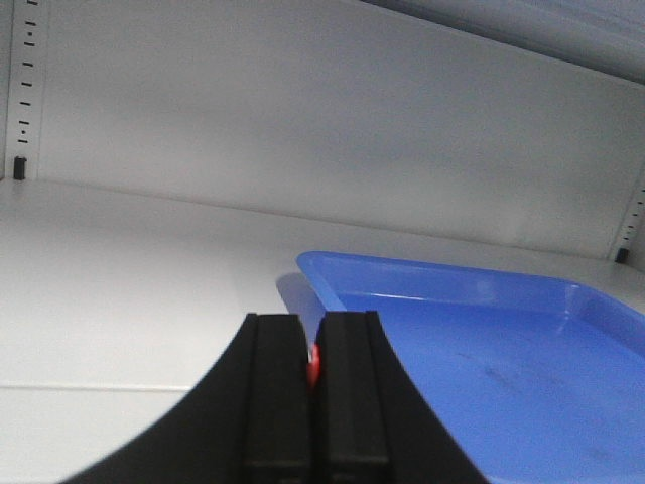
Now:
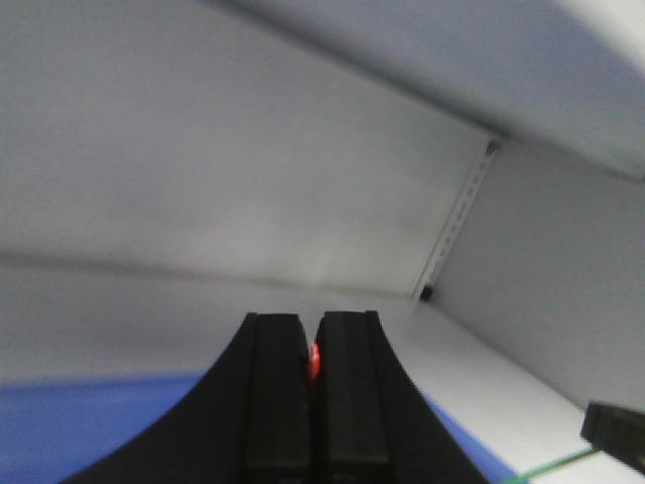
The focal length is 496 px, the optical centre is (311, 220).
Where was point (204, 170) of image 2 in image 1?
[414, 151]
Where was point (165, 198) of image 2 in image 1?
[388, 173]
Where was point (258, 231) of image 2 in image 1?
[457, 198]
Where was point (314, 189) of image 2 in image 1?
[502, 160]
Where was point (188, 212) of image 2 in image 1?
[404, 183]
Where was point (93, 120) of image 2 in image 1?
[342, 121]
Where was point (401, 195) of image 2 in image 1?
[585, 162]
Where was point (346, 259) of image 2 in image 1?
[536, 223]
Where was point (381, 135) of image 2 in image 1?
[559, 110]
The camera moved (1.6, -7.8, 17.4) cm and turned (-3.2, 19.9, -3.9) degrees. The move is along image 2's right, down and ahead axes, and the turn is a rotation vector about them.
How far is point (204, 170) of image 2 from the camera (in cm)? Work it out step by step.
Match in image 1: (414, 151)
Lens distortion: small
With the camera's turn undone = (414, 151) rotated by (3.2, -19.9, 3.9) degrees = (245, 125)
Disparity in y = 125 - 170 = -45 px
Pixels from centre = 125 - 220 = -95 px
Depth = (focal length · move down - pixels from centre · move ahead) / disparity = (496 · (-7.8) - (-95) · 17.4) / (-45) = (-3868.8 - (-1653)) / (-45) = -2215.8 / (-45) = 49.2 cm
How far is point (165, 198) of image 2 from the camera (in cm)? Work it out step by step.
Match in image 1: (388, 173)
Lens distortion: small
With the camera's turn undone = (388, 173) rotated by (3.2, -19.9, 3.9) degrees = (218, 144)
Disparity in y = 144 - 198 = -54 px
Pixels from centre = 144 - 220 = -76 px
Depth = (focal length · move down - pixels from centre · move ahead) / disparity = (496 · (-7.8) - (-76) · 17.4) / (-54) = (-3868.8 - (-1322.4)) / (-54) = -2546.4 / (-54) = 47.2 cm
